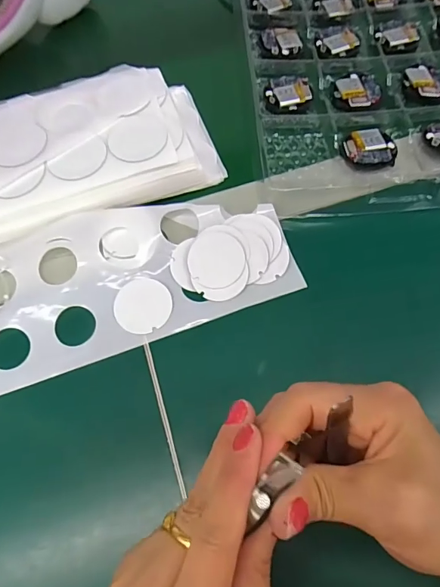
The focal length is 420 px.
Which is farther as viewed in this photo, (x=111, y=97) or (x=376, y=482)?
(x=111, y=97)

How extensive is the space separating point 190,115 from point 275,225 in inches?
5.62

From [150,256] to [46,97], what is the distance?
0.161 meters

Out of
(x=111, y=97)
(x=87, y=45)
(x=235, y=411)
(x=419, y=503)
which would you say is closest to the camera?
(x=419, y=503)

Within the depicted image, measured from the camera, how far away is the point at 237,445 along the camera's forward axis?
0.163 meters

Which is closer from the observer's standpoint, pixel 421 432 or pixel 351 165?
pixel 421 432

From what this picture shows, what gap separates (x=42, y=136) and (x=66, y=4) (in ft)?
0.672

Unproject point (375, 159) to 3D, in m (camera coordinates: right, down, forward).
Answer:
(0.120, -0.104, 0.327)

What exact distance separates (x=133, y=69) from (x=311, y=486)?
337mm

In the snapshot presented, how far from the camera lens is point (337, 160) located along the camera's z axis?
33.4 cm

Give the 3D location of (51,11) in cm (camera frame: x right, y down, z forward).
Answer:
(-16.6, -27.8, 41.7)

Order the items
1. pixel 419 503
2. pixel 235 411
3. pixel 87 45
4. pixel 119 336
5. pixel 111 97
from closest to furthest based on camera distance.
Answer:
1. pixel 419 503
2. pixel 235 411
3. pixel 119 336
4. pixel 111 97
5. pixel 87 45

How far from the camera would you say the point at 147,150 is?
0.309 m

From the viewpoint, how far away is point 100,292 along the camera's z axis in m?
0.301

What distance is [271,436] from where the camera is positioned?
0.164 m

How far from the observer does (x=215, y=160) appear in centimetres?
35.6

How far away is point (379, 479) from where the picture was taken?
0.515 feet

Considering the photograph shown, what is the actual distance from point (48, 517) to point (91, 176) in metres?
0.333

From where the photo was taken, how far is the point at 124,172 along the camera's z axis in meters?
0.305

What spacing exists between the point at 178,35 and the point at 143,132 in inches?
10.38

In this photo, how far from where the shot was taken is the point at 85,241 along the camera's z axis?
1.004 ft

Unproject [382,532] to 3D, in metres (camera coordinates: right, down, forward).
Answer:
(0.059, 0.087, 0.153)

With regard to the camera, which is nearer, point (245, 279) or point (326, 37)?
point (245, 279)
